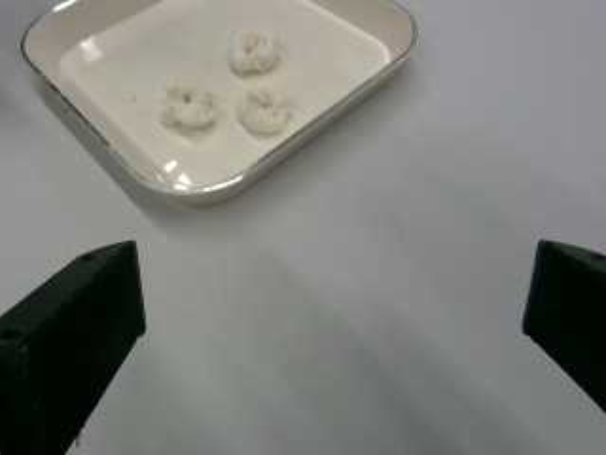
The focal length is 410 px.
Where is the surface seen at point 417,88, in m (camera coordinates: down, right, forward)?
(-0.067, 0.055, 0.199)

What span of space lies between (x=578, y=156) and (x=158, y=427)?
0.193 meters

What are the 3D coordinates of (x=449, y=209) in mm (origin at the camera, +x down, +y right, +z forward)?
(-7, 58, 163)

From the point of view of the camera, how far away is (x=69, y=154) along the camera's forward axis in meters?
0.179

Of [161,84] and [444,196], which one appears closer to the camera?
[444,196]

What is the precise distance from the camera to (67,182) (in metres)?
0.170

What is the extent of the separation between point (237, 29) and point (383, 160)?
113 mm

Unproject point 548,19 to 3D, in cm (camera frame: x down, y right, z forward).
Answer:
(-11.3, 13.4, 22.6)

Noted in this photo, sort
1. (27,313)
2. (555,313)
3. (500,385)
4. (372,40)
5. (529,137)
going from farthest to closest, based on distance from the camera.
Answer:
(372,40) > (529,137) > (500,385) > (555,313) > (27,313)

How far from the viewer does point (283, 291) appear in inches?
5.73

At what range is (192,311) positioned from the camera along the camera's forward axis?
14.2cm

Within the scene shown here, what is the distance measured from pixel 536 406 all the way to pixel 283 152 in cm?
11.9

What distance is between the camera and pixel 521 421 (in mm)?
124

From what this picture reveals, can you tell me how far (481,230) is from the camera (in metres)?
0.158

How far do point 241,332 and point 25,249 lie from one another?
0.091 meters

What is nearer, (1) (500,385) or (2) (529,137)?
(1) (500,385)

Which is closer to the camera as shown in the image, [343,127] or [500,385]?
[500,385]

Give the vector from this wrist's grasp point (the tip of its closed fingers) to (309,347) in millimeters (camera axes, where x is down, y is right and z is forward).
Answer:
(33, -4, 23)

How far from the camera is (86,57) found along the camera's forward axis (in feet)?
0.690

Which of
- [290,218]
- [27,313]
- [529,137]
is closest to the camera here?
[27,313]

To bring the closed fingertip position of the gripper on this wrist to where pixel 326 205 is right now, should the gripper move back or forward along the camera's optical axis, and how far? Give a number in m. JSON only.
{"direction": "forward", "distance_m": 0.052}

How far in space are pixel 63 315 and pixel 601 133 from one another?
0.707 feet

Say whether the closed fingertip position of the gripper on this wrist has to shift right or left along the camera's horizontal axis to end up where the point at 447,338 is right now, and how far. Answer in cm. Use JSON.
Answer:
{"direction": "right", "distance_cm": 4.1}

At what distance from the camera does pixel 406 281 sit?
14.7 centimetres

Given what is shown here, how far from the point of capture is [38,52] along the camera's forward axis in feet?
0.648

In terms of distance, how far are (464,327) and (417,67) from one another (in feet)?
0.435

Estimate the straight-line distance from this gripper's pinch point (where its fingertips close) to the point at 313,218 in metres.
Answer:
0.050
